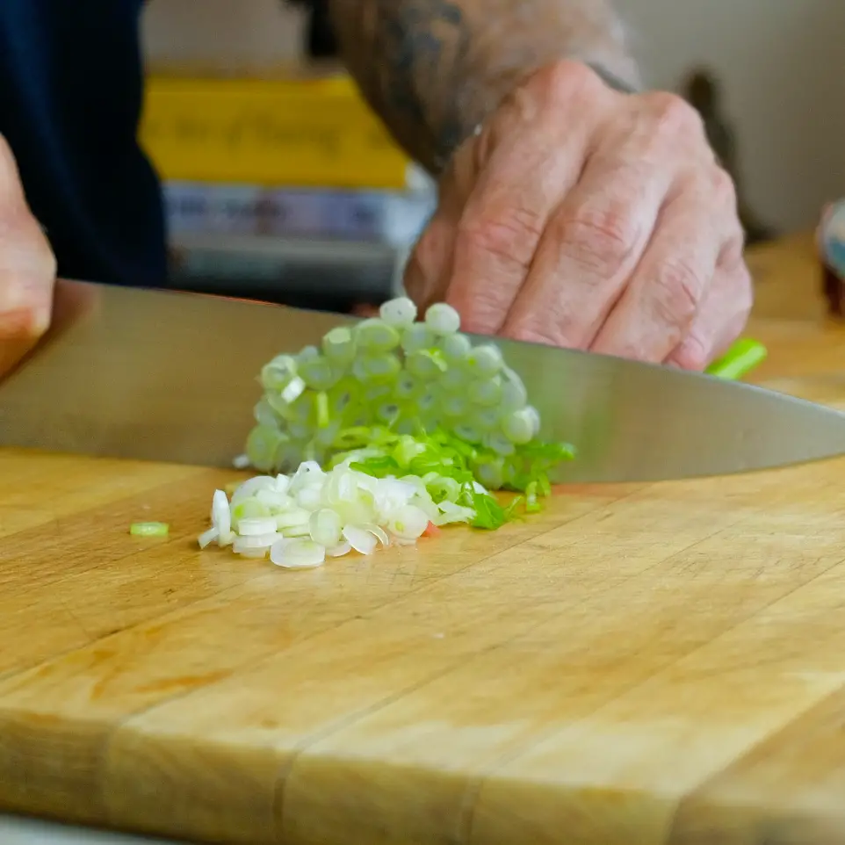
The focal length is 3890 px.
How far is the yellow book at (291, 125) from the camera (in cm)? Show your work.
Edges: (140, 135), (396, 144)
True size: about 11.5 cm
Apparent size = sqrt((396 - 140)^2 + (144 - 135)^2) = 256 px
Distance from the camera = focal length * true size / apparent size = 3890 * 11.5 / 256 = 174.7 cm
